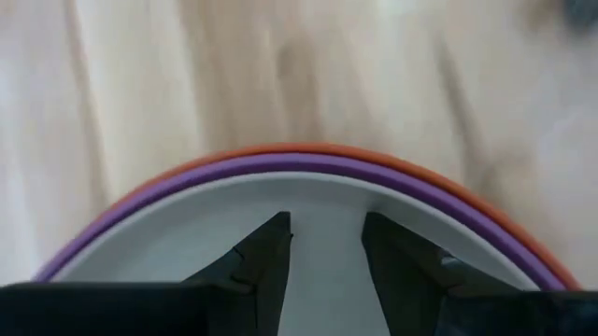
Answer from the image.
Operator: What distance is the spot at x=268, y=155 from the camera at in metres? No need to be exact.
Robot: 0.11
Operator: How far away from the viewer does the spot at x=310, y=25 sit in metres? No need to be exact.
Robot: 0.12
Operator: From where this photo was taken, how far away is the spot at x=577, y=187 in metres? No need to be exact.
Robot: 0.11
Operator: dist the spot at x=574, y=303 to the spot at x=310, y=25 in metres? No need to be exact.
Robot: 0.12
Operator: Do you think the spot at x=383, y=50 or the spot at x=574, y=303 is closer to the camera?
Robot: spot at x=574, y=303
Operator: Quick one: how much further out is the spot at x=50, y=225 than the spot at x=332, y=196 in metres? No need to be exact.
Robot: 0.03
Operator: What's the distance between the spot at x=50, y=225 and the spot at x=577, y=187 in metres? No need to be exact.
Robot: 0.22
